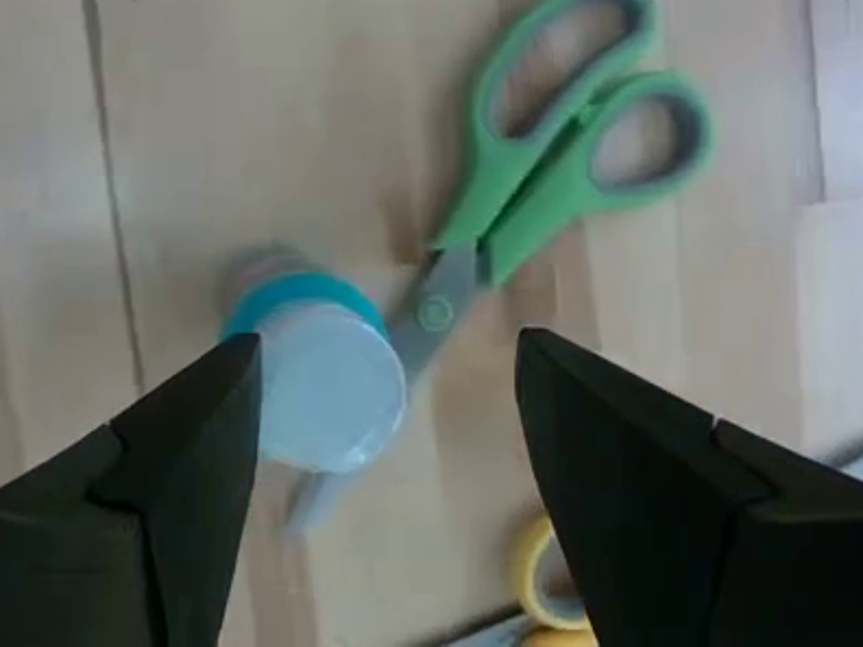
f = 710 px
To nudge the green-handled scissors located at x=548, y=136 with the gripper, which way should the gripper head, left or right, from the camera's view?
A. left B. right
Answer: B
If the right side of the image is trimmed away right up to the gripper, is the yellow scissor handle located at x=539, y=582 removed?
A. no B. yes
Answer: B
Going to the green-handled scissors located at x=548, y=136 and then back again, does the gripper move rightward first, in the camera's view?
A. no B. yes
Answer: B
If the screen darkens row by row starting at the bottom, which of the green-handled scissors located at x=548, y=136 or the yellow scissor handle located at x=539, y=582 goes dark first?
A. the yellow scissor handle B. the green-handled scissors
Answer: A
